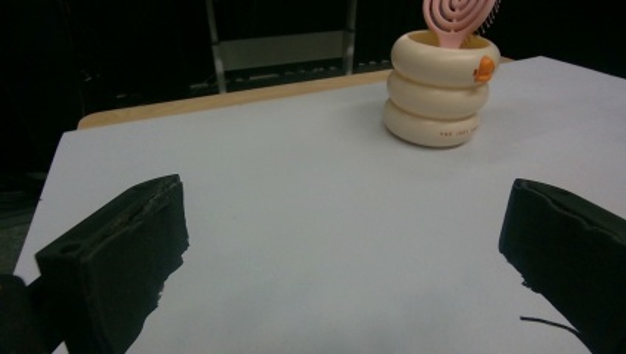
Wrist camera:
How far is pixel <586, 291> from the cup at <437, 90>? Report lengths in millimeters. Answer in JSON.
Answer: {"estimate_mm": 263}
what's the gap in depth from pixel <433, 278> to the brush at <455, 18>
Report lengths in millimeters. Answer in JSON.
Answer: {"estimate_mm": 106}
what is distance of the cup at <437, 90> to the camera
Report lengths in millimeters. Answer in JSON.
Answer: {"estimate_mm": 301}
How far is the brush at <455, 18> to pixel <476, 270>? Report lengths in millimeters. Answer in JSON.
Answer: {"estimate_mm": 243}
